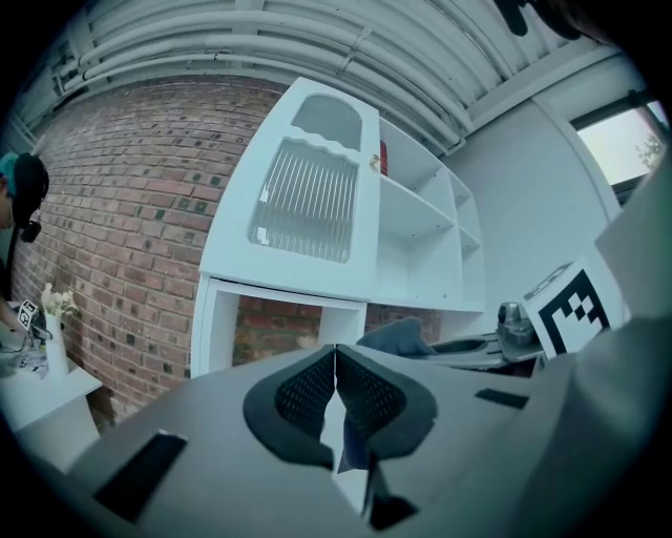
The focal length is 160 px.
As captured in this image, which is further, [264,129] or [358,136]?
[358,136]

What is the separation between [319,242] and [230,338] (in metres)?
0.339

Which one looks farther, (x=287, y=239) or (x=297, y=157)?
(x=297, y=157)

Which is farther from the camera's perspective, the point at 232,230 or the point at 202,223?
the point at 202,223

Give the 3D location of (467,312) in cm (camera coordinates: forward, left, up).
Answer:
(63.4, -65.5, -22.3)

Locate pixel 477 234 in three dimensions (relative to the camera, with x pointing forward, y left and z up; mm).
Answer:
(645, -729, 169)

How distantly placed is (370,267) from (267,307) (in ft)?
1.271

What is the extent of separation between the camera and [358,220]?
1.006 ft

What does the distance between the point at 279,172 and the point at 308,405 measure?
33.1 cm

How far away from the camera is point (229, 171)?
0.503 m

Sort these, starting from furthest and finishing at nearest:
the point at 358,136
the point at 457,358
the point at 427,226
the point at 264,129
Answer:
the point at 427,226, the point at 358,136, the point at 264,129, the point at 457,358

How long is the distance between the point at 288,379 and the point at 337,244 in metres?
0.245

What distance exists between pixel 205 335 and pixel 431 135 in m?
1.697

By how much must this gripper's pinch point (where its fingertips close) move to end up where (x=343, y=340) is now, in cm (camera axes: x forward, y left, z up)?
(21.7, -1.0, -10.7)

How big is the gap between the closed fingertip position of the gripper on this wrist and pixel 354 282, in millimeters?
177

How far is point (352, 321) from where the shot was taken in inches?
12.43

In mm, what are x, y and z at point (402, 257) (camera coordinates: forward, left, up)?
(690, -307, 44)

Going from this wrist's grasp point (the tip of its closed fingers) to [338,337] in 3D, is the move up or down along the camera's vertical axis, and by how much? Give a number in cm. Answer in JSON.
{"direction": "down", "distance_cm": 11.3}

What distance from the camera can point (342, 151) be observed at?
0.319 m

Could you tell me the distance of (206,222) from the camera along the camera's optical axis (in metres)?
0.455

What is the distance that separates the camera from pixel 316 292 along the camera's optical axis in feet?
0.847

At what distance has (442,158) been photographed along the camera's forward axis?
3.881 ft

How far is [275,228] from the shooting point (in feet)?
0.815

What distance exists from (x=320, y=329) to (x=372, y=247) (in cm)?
31.3

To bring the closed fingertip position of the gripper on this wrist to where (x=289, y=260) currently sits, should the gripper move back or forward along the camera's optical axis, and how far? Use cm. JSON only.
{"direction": "forward", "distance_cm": 13.4}

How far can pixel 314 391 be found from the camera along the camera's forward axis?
0.080 metres

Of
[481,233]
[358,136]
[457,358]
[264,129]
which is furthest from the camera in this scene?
[481,233]
